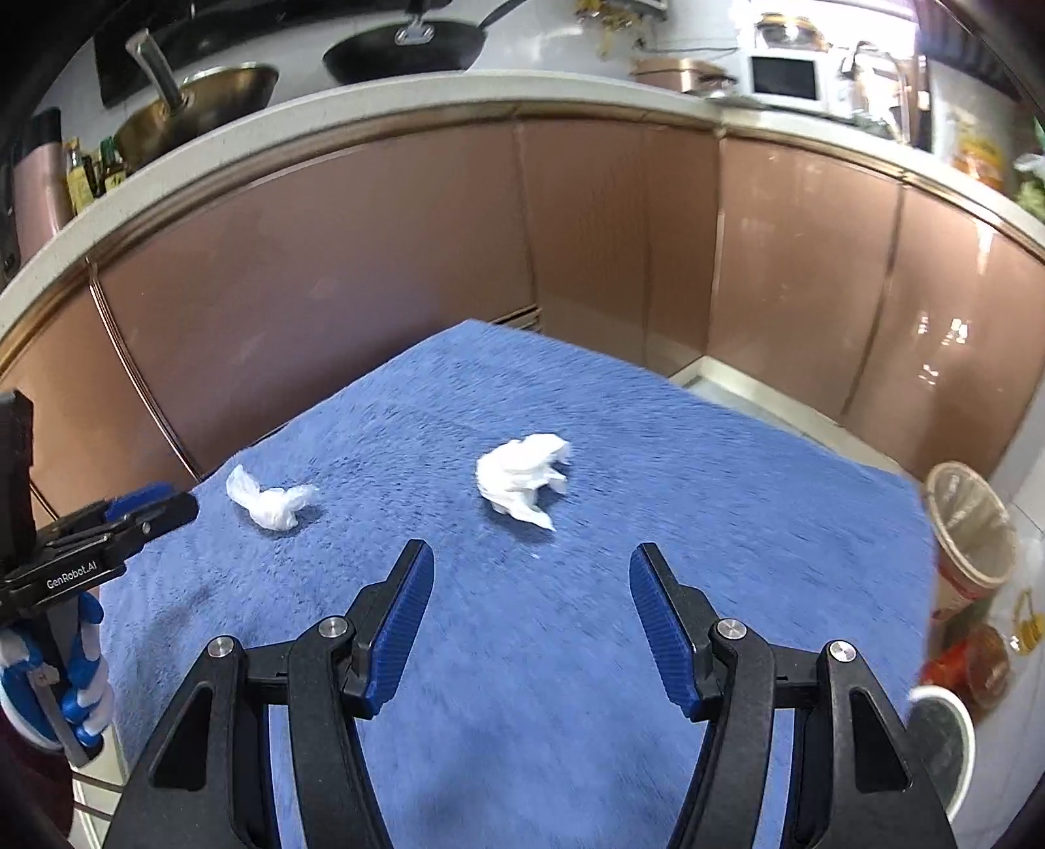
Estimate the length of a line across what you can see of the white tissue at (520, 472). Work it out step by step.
True size ≈ 6.3 cm
Opposite edges: (479, 459), (565, 486)
Size in the image = √((565 − 479)² + (486 − 459)²) = 90 px
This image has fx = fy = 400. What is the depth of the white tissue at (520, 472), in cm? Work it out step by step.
Distance from the camera = focal length × true size ÷ size in the image = 400 × 6.3 ÷ 90 = 28.0 cm
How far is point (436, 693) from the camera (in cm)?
18.5
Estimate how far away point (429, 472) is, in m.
0.31
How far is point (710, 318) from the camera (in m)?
1.01
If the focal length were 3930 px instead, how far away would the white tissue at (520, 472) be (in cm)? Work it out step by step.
Distance from the camera = focal length × true size ÷ size in the image = 3930 × 6.3 ÷ 90 = 275.1 cm
